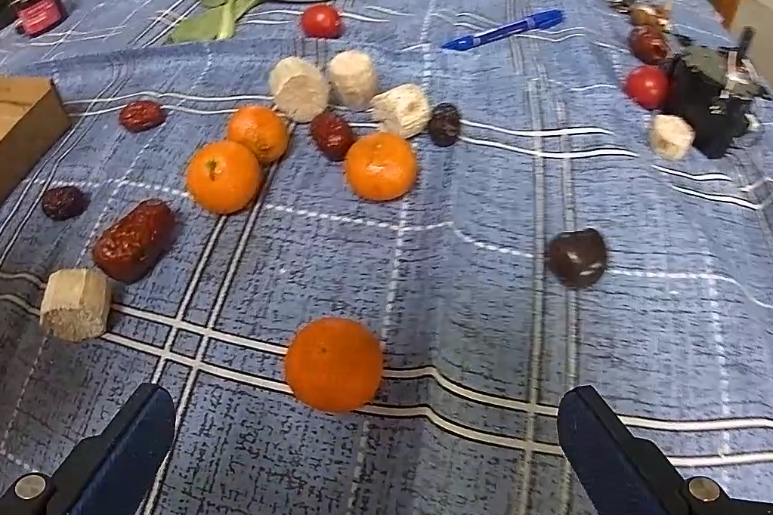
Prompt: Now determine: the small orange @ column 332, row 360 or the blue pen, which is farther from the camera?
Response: the blue pen

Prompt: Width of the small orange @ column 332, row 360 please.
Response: approximately 0.033 m

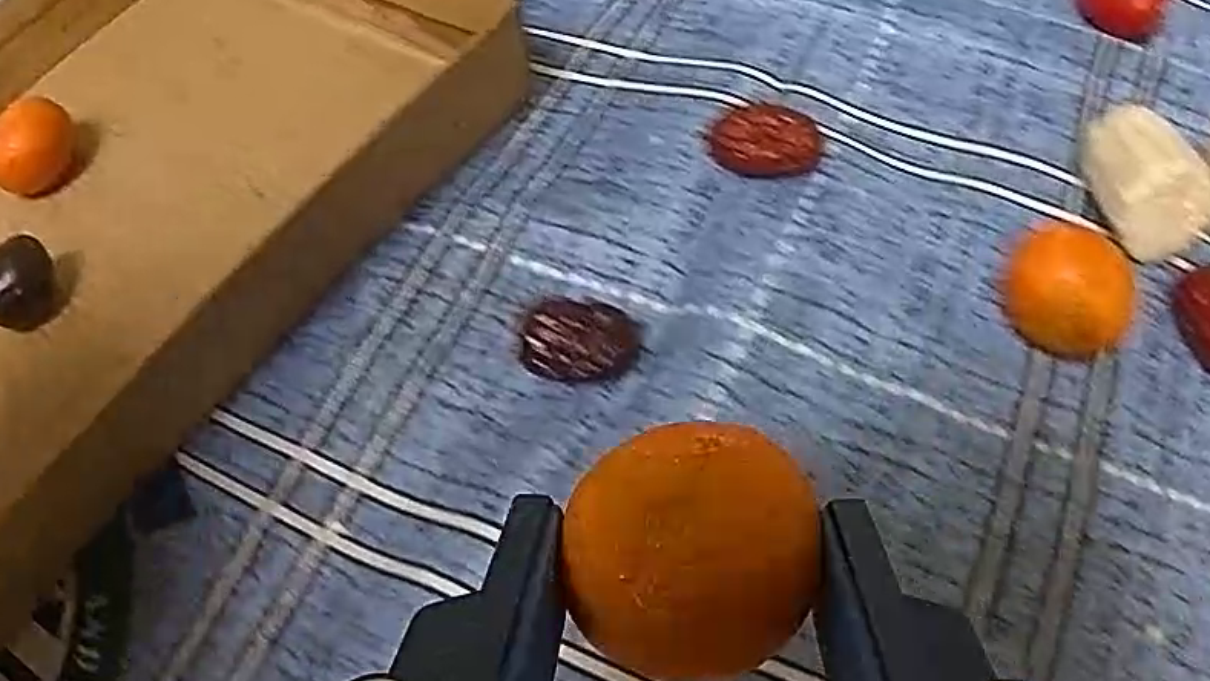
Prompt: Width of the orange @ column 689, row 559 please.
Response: approximately 0.031 m

